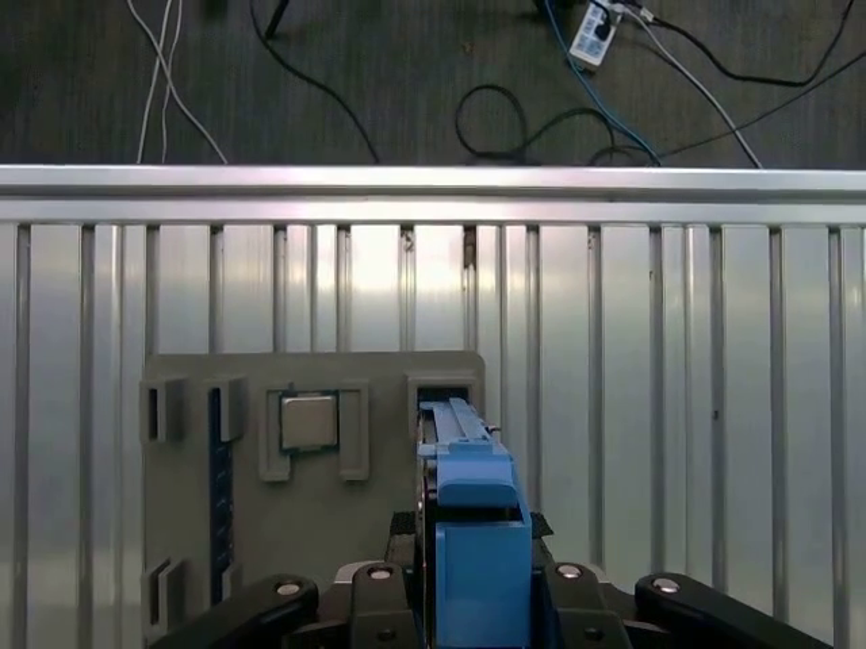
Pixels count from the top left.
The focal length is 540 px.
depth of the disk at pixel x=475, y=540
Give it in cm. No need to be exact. 12 cm
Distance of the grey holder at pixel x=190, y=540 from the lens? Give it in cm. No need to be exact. 32 cm
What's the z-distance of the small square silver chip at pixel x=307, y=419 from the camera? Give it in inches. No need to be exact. 13 in
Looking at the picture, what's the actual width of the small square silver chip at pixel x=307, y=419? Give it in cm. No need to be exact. 3 cm
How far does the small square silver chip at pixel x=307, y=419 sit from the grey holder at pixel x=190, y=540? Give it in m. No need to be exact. 0.10 m
